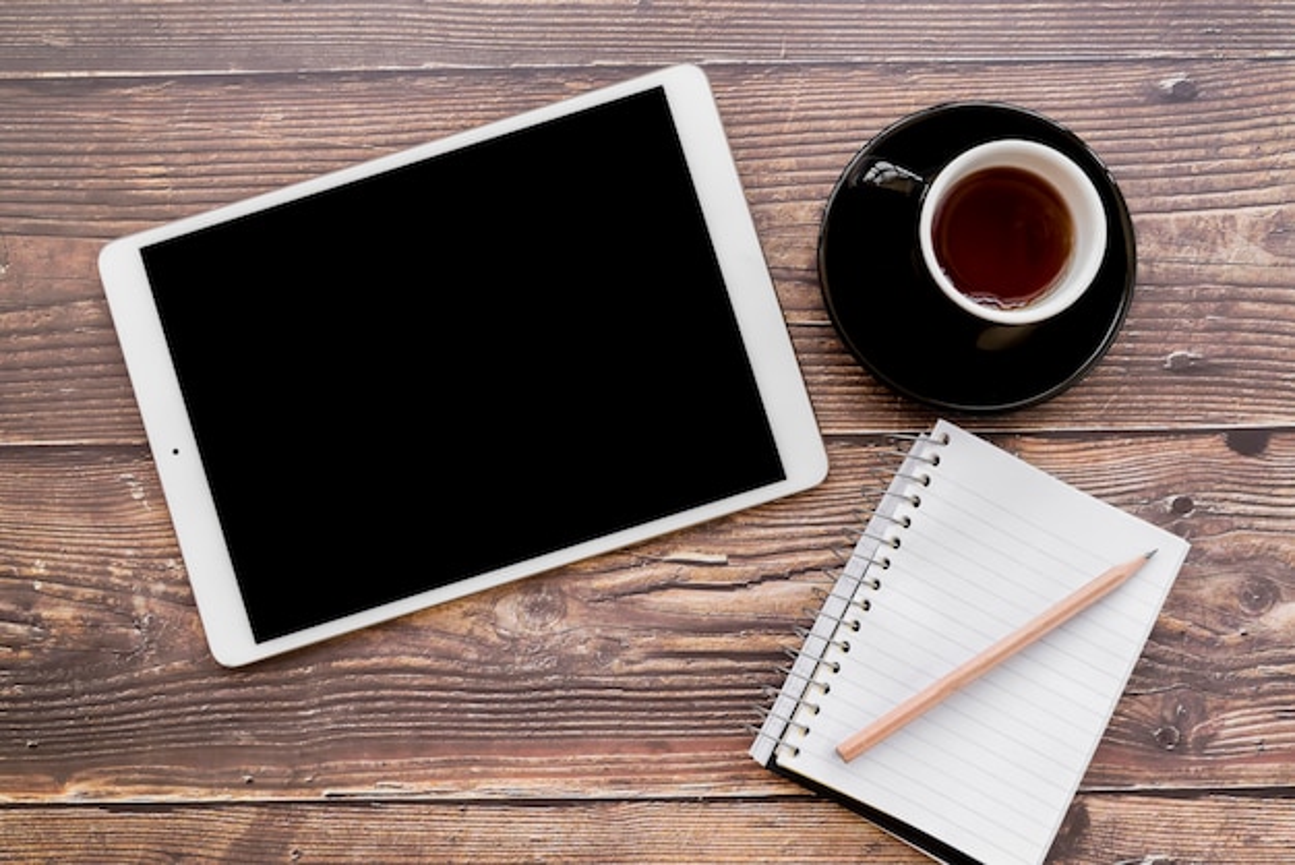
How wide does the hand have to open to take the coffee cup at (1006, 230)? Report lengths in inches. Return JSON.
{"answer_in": 2.7}

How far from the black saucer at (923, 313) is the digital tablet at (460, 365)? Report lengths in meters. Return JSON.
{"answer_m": 0.183}

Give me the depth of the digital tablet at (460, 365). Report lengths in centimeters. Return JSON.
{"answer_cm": 71.2}

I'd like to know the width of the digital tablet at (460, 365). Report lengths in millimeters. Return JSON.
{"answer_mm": 174}

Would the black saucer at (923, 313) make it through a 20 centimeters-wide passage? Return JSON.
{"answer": true}

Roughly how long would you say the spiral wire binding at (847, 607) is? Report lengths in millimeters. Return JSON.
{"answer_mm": 140}

